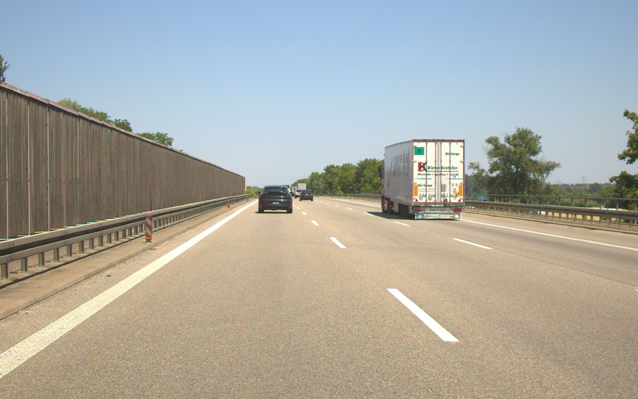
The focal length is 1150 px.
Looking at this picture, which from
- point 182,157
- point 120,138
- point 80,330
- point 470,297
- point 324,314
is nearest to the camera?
point 80,330

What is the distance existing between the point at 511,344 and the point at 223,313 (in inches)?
155

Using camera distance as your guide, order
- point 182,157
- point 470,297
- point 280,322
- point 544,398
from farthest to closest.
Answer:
point 182,157 > point 470,297 > point 280,322 > point 544,398

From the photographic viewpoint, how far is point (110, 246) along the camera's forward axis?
26055 millimetres

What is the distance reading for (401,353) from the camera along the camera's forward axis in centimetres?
1066

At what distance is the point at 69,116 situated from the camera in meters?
27.6

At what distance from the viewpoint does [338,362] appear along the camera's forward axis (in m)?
10.0

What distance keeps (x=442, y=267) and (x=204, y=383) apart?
13.3m

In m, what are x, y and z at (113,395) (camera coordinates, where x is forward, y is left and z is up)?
(8.38, 1.50, -1.42)

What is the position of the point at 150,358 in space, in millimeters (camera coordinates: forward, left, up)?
(10131, 1490, -1398)

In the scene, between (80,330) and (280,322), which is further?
(280,322)

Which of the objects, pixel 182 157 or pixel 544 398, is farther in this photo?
pixel 182 157

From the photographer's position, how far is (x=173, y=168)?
52.3 meters

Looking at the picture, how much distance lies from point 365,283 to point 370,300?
2.71m

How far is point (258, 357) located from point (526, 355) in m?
2.45

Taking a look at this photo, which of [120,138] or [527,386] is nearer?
[527,386]

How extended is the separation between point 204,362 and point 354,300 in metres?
5.85

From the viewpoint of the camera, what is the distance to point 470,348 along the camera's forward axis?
35.5ft

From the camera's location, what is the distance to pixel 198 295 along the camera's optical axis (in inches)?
632

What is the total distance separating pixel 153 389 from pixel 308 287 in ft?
29.6

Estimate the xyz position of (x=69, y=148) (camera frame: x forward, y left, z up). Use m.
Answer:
(27.30, 5.95, 1.20)

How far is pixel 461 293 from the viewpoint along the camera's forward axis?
54.7 feet

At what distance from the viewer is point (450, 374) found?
9.44 m
